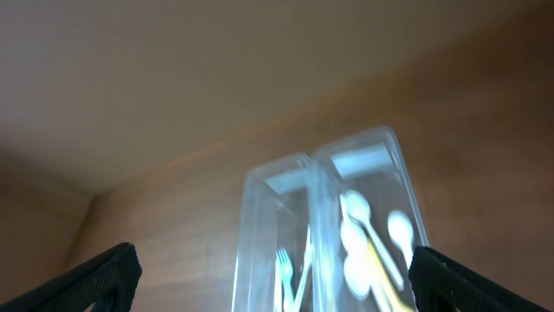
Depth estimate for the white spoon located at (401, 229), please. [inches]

16.2in.

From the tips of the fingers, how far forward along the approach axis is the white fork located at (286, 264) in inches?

11.3in.

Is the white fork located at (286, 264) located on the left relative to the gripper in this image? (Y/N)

N.

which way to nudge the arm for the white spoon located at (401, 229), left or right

Right.

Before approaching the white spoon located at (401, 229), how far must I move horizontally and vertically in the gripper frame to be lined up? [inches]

7.3in right, 7.8in down.

